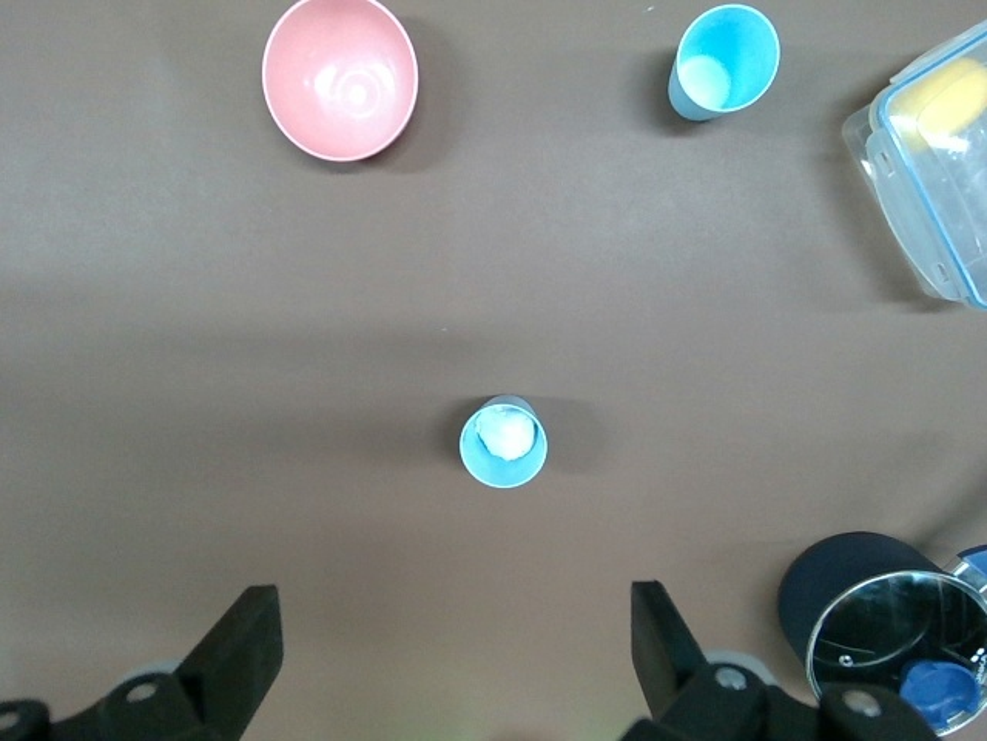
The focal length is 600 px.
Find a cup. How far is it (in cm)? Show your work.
Pixel: (728, 57)
Edge pixels: (677, 51), (772, 77)
Size in the image = √((772 − 677)² + (77 − 51)²) = 98 px
Physical size ≈ 8.2 cm
Distance = focal length × physical size / size in the image = 600 × 8.2 / 98 = 50.2 cm
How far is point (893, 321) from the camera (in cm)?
55.7
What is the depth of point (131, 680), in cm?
10.5
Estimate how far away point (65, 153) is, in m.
0.584
